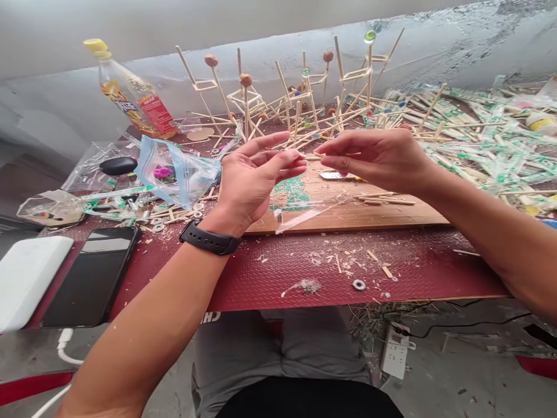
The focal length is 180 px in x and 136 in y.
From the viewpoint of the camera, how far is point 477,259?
237 millimetres

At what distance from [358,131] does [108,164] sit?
430mm

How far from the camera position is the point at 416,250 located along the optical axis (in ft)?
0.814

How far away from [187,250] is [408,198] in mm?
307

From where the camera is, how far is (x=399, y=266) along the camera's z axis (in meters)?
0.235

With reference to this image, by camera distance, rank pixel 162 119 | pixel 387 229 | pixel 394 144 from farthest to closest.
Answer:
pixel 162 119, pixel 387 229, pixel 394 144

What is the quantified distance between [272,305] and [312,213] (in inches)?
6.39

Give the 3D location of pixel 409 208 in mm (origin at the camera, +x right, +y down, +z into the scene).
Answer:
(185, -1, 267)

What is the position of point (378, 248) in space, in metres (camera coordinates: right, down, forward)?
(0.134, 0.071, 0.251)

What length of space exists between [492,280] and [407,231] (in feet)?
0.349

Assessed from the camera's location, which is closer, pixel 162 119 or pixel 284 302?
pixel 284 302

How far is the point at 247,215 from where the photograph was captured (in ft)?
0.652

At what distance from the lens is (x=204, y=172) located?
12.39 inches

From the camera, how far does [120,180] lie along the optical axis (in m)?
0.371

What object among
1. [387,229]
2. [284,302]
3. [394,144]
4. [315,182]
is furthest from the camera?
[315,182]

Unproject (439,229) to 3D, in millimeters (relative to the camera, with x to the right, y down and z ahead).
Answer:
(224, 37, 264)

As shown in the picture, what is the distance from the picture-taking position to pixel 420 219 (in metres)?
0.257

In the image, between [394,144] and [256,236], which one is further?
[256,236]

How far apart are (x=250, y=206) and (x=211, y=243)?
63 mm

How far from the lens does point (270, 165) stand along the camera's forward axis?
194 millimetres

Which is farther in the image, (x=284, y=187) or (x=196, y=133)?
(x=196, y=133)

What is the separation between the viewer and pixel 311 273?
0.233 m

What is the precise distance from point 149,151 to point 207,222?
0.769ft
